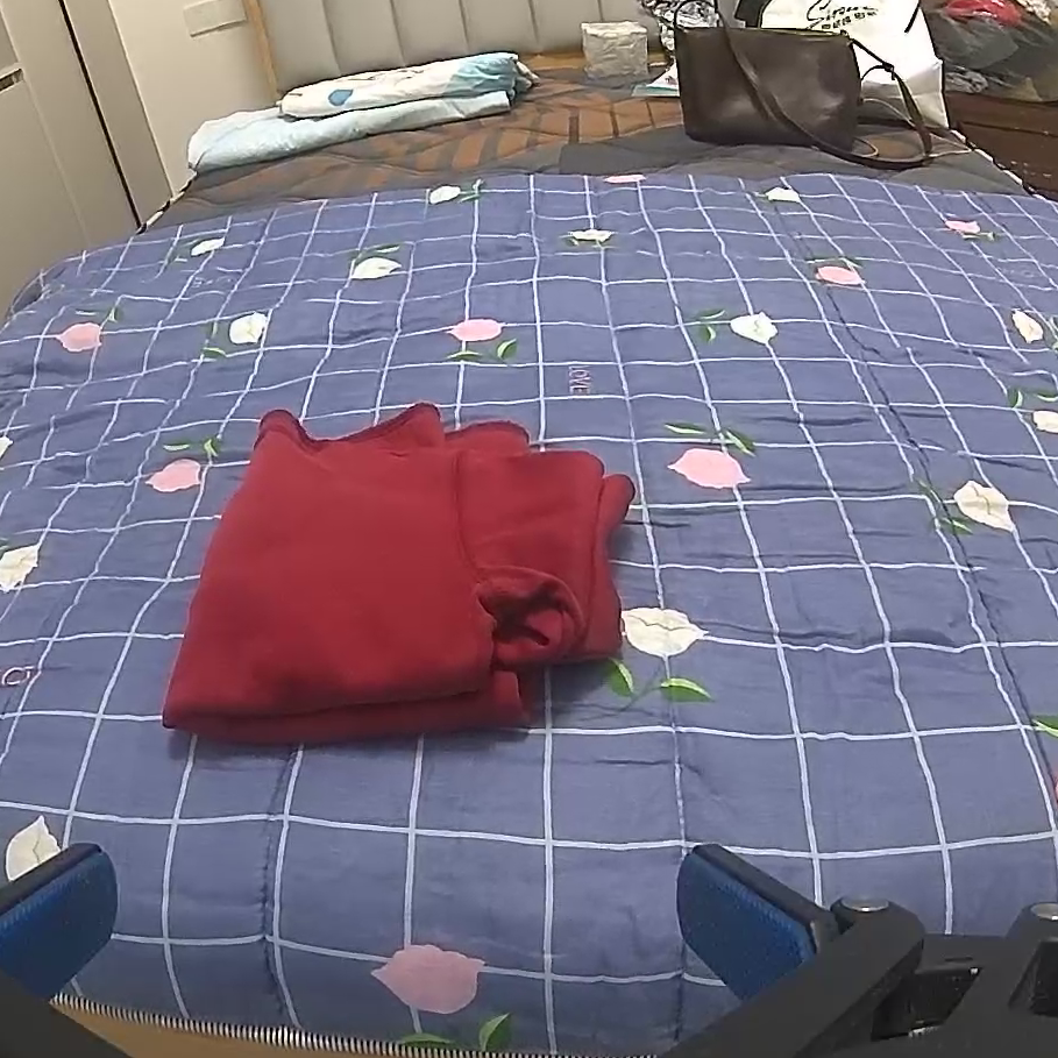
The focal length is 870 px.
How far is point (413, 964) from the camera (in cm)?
40.8
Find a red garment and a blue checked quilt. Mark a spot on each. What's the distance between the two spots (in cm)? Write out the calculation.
Red garment: pixel (389, 573), depth ≈ 48.7 cm
Blue checked quilt: pixel (958, 483), depth ≈ 52.0 cm
Gap across the image ≈ 41.0 cm
Depth gap = 52.0 − 48.7 = 3.3 cm
Total distance = √(gap across the image² + depth gap²) = √(41.0² + 3.3²) = 41.1 cm
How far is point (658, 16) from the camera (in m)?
1.484
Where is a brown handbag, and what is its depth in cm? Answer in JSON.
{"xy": [745, 84], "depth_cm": 105.2}
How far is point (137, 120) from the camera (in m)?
2.040
